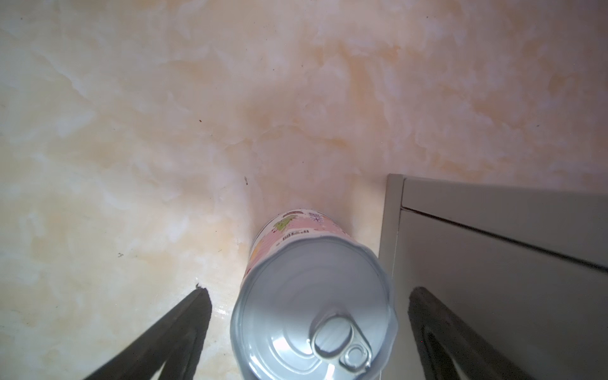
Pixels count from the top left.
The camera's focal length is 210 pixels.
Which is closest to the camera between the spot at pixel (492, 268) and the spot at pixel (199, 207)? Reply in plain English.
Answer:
Of the spot at pixel (199, 207) and the spot at pixel (492, 268), the one nearer the lens is the spot at pixel (492, 268).
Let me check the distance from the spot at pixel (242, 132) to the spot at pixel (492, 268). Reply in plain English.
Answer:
As the crow flies, the spot at pixel (242, 132) to the spot at pixel (492, 268) is 145 millimeters.
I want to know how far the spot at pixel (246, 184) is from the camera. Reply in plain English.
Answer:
The picture puts the spot at pixel (246, 184) at a depth of 144 millimeters.
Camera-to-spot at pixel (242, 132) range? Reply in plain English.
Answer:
The spot at pixel (242, 132) sits 142 millimeters from the camera.
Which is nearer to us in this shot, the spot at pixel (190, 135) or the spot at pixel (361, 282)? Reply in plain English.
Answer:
Of the spot at pixel (190, 135) and the spot at pixel (361, 282), the camera is closer to the spot at pixel (361, 282).
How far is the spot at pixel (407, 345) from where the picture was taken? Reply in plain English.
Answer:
The depth of the spot at pixel (407, 345) is 128 millimeters.
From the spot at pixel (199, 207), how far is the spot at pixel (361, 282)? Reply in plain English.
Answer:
Measured point to point, the spot at pixel (199, 207) and the spot at pixel (361, 282) are 108 millimeters apart.
